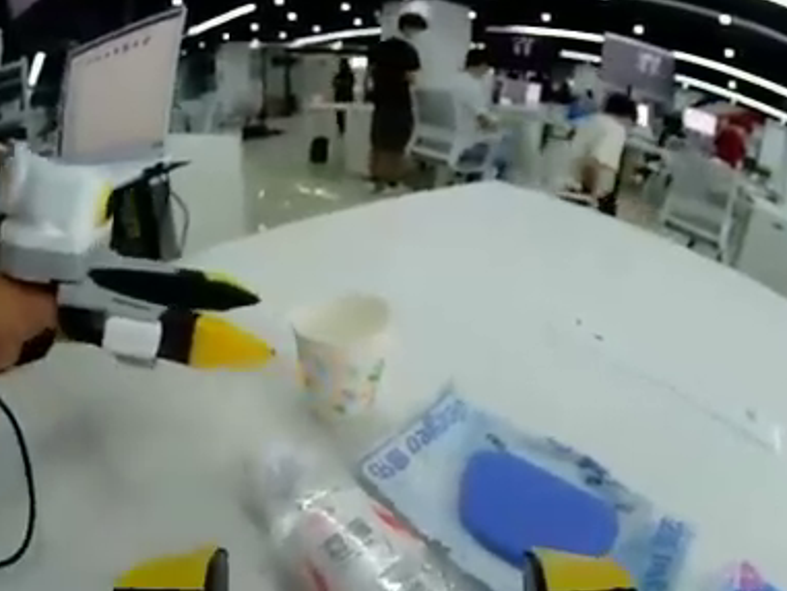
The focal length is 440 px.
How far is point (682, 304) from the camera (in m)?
0.52
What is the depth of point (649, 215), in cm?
243.0
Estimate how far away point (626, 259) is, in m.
0.65
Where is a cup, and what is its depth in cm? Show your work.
Position in the image: (345, 341)
Opposite edges: (337, 299), (357, 413)
Span in the image = √((357 - 337)² + (413 - 299)²) = 116 px
Actual span ≈ 8.4 cm
Depth = focal length × actual span / span in the image = 440 × 8.4 / 116 = 31.9 cm
